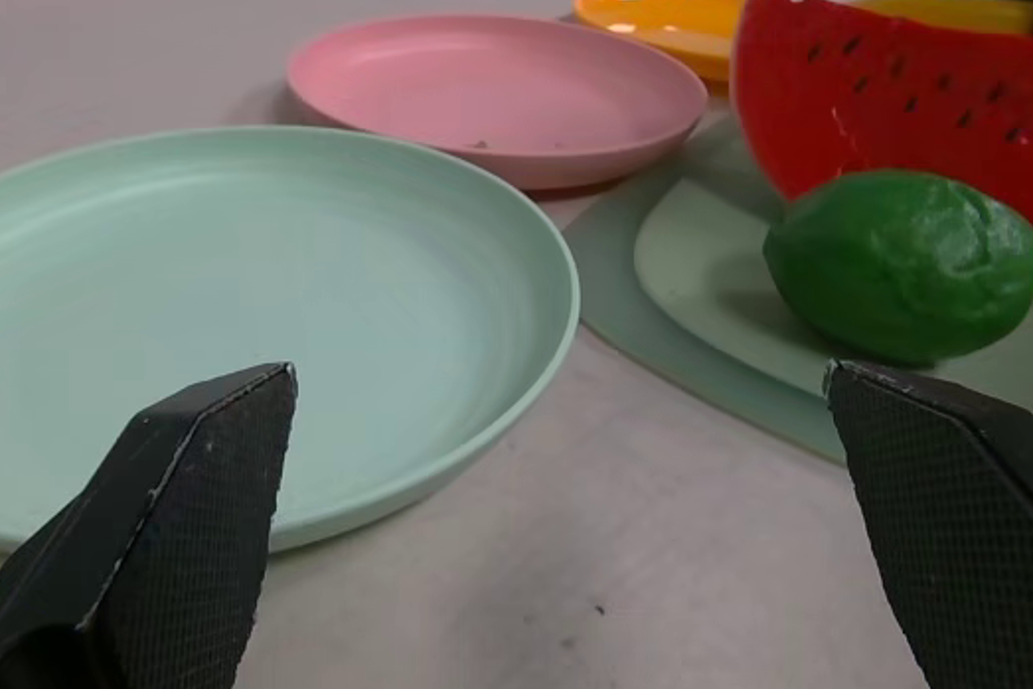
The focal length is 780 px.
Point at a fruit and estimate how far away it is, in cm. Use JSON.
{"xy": [901, 263], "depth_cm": 19.8}
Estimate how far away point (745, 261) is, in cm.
26.6
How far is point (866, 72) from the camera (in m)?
0.267
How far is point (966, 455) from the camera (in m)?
0.072
